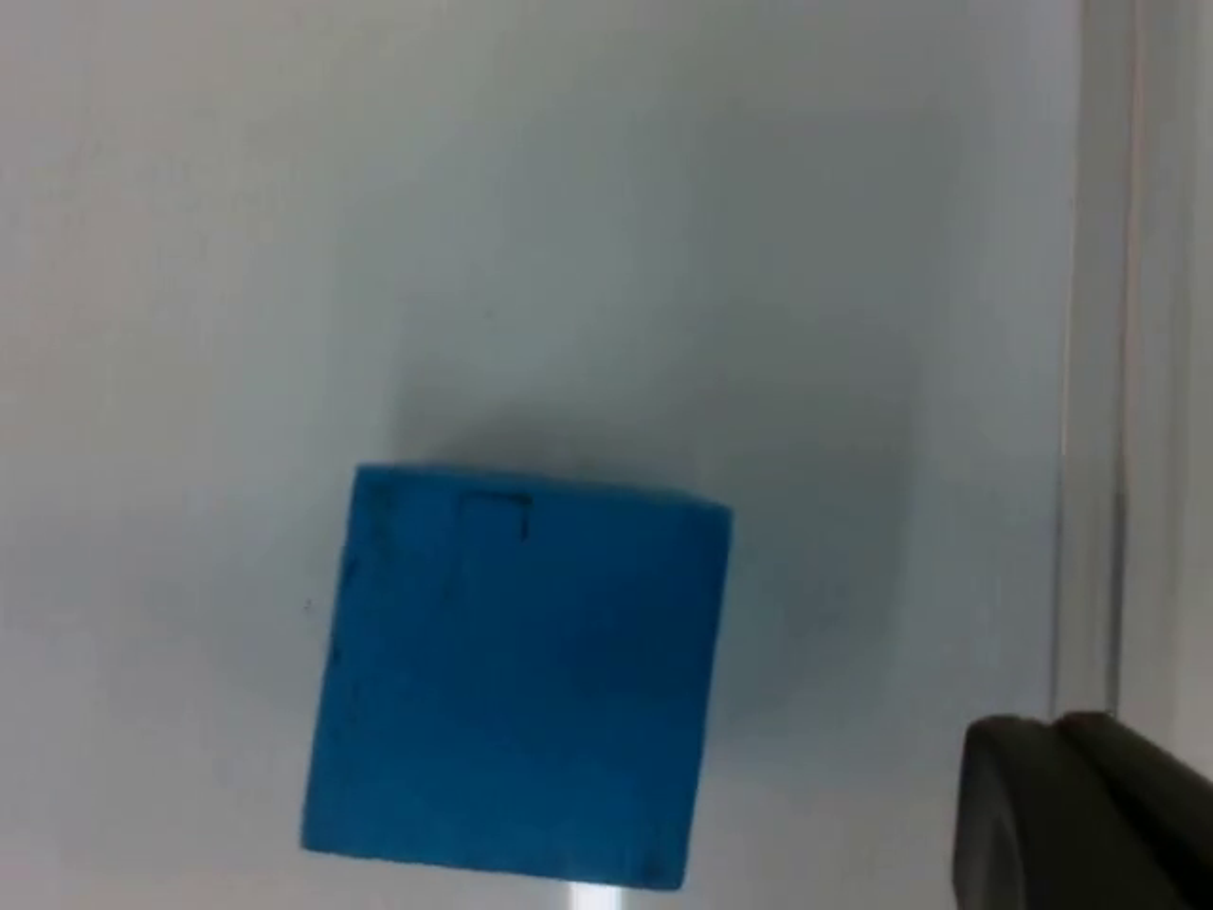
Prompt: How wide is the blue cube @ (x=514, y=672), so I know how far to open the claw? Measure in cm.
Response: about 5 centimetres

